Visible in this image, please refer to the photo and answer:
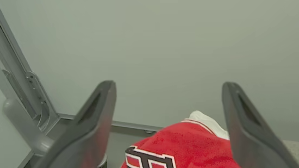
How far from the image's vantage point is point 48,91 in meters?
0.804

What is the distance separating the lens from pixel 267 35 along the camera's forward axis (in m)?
0.474

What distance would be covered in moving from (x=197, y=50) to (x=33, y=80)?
1.620 ft

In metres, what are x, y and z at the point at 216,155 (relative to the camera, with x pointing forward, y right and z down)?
(0.239, 0.061, 0.065)

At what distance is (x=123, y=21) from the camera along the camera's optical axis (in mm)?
560

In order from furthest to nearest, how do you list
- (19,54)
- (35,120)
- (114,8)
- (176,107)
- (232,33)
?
(35,120)
(19,54)
(176,107)
(114,8)
(232,33)

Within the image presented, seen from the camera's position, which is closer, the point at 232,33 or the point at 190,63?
the point at 232,33

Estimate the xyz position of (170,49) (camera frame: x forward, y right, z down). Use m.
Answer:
(0.564, 0.046, -0.075)

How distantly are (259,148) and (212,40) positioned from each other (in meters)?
0.463

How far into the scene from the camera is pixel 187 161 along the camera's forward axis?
0.805 ft

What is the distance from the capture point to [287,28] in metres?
0.454

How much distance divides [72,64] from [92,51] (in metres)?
0.085

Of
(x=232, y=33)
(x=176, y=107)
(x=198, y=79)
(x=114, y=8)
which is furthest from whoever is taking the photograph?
(x=176, y=107)

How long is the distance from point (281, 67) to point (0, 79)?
62.3 centimetres

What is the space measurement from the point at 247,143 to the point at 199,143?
17.3cm

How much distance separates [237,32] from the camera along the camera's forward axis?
0.490 m

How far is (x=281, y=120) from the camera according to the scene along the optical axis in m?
0.582

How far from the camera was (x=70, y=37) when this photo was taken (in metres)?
0.635

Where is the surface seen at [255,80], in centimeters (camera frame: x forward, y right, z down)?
(54.3, 22.2, -0.8)

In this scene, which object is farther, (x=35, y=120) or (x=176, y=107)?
(x=35, y=120)

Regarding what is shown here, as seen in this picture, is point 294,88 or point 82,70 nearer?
point 294,88

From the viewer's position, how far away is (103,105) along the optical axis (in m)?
0.088

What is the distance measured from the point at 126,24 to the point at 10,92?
345 millimetres
